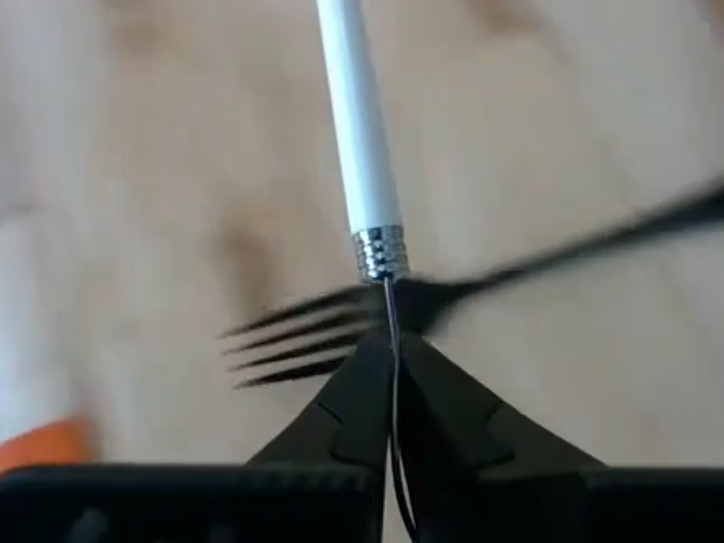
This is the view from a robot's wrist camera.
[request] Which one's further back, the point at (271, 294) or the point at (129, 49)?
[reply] The point at (129, 49)
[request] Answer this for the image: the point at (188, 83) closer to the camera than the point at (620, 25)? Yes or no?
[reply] No
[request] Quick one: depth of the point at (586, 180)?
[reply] Approximately 152 mm
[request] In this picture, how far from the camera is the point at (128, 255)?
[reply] Approximately 183 mm
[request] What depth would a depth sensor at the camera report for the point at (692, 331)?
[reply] Approximately 141 mm
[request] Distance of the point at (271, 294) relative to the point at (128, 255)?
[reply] Approximately 57 mm
